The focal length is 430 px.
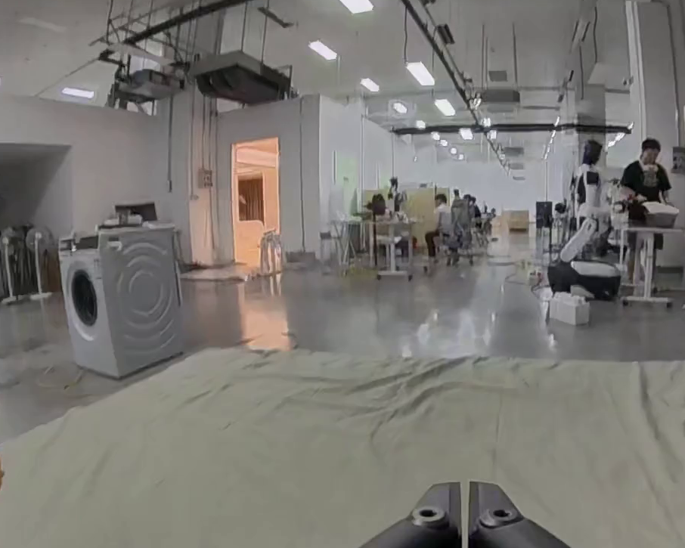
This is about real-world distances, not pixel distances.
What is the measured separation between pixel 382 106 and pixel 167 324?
6.525 metres

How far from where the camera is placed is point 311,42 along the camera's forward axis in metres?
7.409

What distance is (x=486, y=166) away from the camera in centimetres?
707.9

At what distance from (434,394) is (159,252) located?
7.461 feet

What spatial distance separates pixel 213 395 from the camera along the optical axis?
90.9cm

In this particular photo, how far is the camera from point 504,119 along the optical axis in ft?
23.463

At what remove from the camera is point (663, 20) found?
426.2cm

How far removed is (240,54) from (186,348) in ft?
17.355

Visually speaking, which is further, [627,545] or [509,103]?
[509,103]

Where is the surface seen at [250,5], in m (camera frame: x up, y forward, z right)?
(4.463, 6.445, -1.812)

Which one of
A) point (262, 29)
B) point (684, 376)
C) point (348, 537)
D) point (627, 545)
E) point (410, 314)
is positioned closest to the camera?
point (627, 545)

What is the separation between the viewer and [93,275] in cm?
229.0

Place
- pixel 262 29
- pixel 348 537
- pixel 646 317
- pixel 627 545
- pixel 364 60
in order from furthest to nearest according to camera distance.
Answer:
1. pixel 364 60
2. pixel 262 29
3. pixel 646 317
4. pixel 348 537
5. pixel 627 545

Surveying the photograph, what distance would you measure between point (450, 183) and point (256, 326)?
15.791 feet

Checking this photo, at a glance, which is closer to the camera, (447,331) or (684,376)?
(684,376)

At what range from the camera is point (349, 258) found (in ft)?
23.352

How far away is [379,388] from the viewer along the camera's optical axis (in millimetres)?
883

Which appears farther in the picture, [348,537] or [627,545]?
[348,537]

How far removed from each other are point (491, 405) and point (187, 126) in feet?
25.718

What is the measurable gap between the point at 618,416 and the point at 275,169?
772.9cm

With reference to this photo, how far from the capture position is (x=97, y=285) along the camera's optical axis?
2.283 m

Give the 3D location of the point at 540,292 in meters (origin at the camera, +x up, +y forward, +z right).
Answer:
(-0.183, 4.041, 1.992)

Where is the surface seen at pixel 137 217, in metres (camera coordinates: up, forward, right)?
(0.371, 2.672, -1.354)
